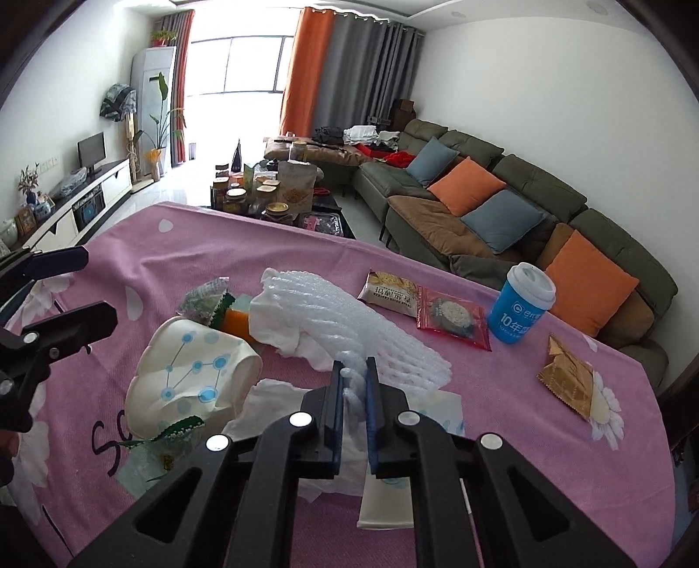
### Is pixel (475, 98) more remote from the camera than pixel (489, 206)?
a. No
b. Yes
b

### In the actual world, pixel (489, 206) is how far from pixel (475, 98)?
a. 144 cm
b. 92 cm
a

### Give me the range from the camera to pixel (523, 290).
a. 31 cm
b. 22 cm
b

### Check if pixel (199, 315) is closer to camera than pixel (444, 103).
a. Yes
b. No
a

